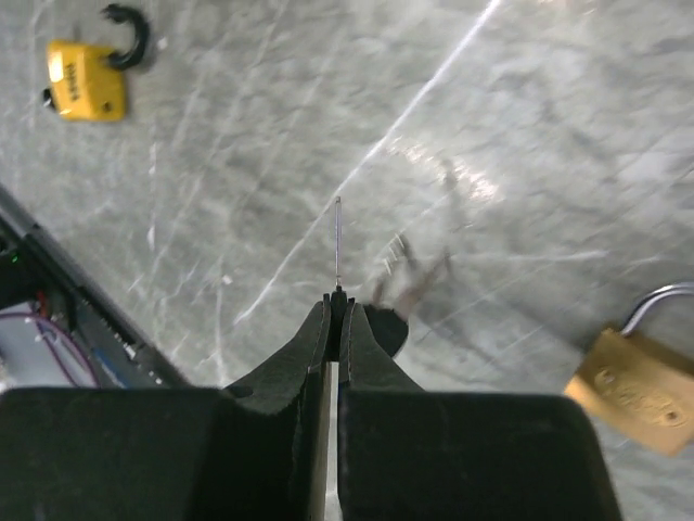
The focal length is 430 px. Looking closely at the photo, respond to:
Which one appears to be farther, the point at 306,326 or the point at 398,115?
the point at 398,115

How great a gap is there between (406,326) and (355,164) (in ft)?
0.239

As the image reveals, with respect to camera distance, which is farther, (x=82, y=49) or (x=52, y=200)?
(x=52, y=200)

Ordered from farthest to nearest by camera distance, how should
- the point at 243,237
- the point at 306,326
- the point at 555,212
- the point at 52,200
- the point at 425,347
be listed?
the point at 52,200 → the point at 243,237 → the point at 425,347 → the point at 555,212 → the point at 306,326

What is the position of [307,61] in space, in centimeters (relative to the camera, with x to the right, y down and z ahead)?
(-2.1, -8.6, 18.5)

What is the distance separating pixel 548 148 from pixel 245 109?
148 millimetres

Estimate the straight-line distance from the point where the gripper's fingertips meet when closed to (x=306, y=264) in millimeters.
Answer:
81

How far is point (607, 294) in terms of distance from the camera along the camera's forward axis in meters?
0.142

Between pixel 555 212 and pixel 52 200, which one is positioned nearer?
pixel 555 212

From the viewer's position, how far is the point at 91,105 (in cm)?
26.3

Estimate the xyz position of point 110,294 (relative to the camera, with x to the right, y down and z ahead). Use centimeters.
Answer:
(-23.6, 3.5, 40.8)

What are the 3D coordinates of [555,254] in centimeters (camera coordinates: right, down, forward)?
(7.0, -0.1, 14.8)

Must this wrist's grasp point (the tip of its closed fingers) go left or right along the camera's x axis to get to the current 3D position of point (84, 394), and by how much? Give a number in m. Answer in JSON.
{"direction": "left", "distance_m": 0.016}

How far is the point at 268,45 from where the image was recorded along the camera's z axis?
195 mm

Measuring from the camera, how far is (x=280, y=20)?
18.6cm

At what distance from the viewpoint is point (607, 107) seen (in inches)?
4.95

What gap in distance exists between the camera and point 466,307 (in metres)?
0.176

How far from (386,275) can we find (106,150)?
25.3 cm

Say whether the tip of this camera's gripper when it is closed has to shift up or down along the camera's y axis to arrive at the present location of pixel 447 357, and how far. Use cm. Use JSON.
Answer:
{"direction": "down", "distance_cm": 2.6}

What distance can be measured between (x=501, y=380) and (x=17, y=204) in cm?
56.7

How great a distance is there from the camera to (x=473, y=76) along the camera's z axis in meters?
0.146

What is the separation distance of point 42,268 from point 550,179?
1.811 feet

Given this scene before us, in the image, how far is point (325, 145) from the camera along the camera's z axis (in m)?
0.193

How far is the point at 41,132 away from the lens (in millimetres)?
383

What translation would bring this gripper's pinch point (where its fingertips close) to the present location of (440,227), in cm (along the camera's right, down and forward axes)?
(4.0, -3.1, 2.3)

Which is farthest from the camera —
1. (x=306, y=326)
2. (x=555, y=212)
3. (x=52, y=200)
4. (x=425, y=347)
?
(x=52, y=200)

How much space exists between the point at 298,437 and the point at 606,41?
0.134m
